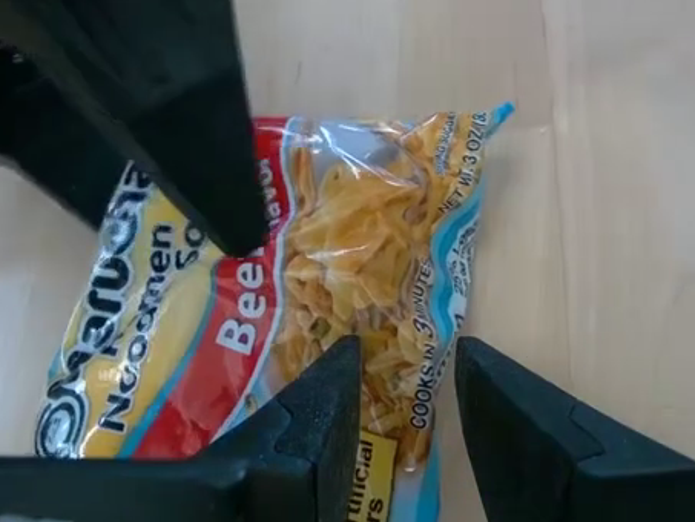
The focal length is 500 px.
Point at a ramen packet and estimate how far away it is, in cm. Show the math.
Pixel: (200, 327)
Edges: (96, 261), (458, 327)
Span in pixels = sqrt((458 - 96)^2 + (327 - 261)^2) = 368 px
Real span ≈ 8.7 cm
Depth = focal length * real span / span in pixels = 500 * 8.7 / 368 = 11.8 cm
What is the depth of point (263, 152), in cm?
11.4
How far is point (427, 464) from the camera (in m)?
0.10
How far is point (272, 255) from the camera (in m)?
0.11
